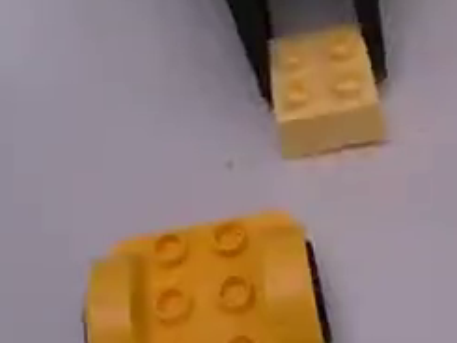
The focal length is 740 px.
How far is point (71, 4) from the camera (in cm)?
30.1
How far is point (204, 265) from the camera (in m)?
0.190
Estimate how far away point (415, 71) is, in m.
0.254
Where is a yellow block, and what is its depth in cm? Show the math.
Pixel: (325, 88)
Endpoints: (313, 35), (335, 148)
Span in pixels = sqrt((335 - 313)**2 + (148 - 35)**2) = 115 px
Real span ~ 3.8 cm
Distance = focal length * real span / span in pixels = 740 * 3.8 / 115 = 24.5 cm
